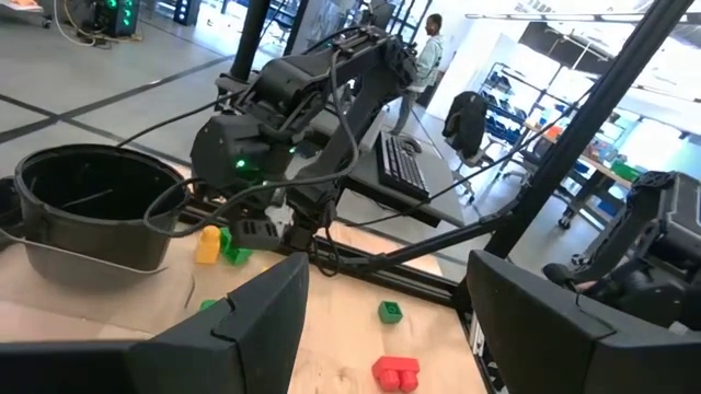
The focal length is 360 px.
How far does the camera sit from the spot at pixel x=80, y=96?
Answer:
About 101.1 in
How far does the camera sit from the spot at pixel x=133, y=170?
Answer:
About 20.1 in
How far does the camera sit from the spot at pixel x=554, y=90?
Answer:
About 174.5 in
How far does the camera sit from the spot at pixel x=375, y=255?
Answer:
About 27.1 in
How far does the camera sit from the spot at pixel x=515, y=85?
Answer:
About 181.5 in
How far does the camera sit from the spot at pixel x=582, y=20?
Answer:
About 159.7 in
